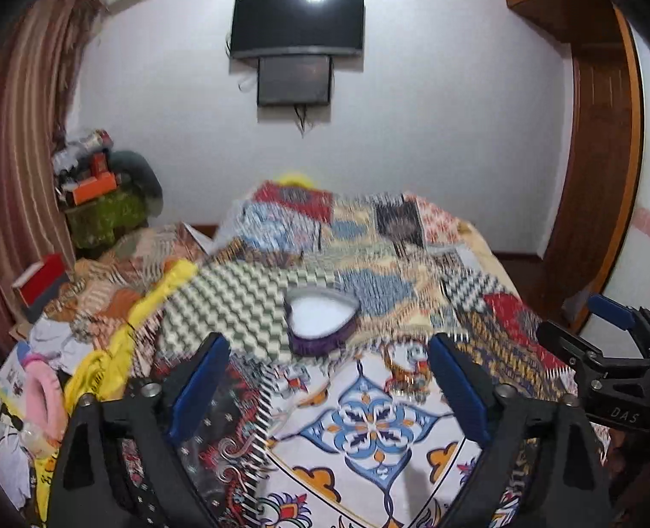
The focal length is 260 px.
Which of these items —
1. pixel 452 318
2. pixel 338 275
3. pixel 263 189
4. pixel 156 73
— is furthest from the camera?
pixel 156 73

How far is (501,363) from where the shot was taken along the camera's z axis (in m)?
0.247

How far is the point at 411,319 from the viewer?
0.308 metres

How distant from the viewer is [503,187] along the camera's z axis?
1.497 meters

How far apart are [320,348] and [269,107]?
1412mm

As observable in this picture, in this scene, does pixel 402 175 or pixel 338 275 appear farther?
pixel 402 175

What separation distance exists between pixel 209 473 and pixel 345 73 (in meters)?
1.610

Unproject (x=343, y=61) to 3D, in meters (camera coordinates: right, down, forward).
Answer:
(0.097, -1.120, 1.134)

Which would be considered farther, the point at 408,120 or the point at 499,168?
the point at 499,168

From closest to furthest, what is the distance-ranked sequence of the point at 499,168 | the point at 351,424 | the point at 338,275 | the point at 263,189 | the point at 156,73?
1. the point at 351,424
2. the point at 338,275
3. the point at 263,189
4. the point at 156,73
5. the point at 499,168

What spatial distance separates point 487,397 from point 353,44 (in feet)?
5.085

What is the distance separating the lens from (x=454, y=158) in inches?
55.84

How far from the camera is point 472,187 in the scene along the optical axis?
1.512 meters

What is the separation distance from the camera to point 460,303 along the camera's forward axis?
0.374m

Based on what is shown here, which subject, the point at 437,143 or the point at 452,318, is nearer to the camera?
the point at 452,318

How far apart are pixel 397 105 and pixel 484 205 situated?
91.3 cm

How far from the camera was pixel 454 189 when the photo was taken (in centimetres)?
152.3

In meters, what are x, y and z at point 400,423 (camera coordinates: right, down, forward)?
(0.062, 0.132, 0.181)

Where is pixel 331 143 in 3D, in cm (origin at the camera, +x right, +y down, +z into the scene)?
(3.7, -68.6, 138.4)

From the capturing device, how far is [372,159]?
143.5cm

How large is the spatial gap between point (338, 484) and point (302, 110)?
153.3 cm

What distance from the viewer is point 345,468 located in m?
0.144

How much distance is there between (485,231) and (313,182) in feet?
4.252
